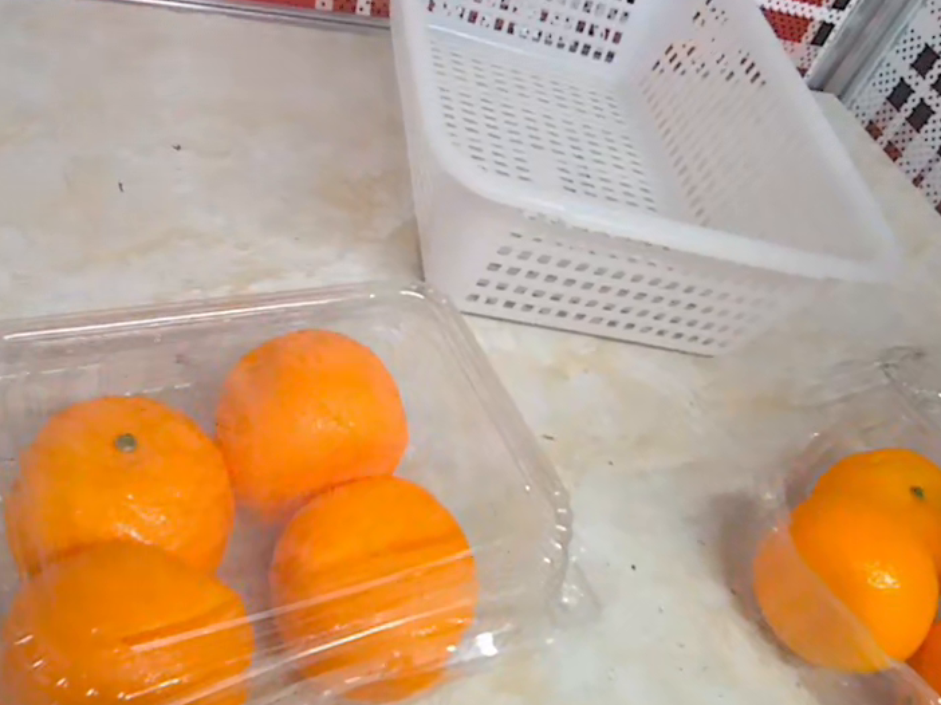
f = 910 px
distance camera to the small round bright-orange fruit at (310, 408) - 0.33 m
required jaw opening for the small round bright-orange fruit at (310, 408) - 0.07 m
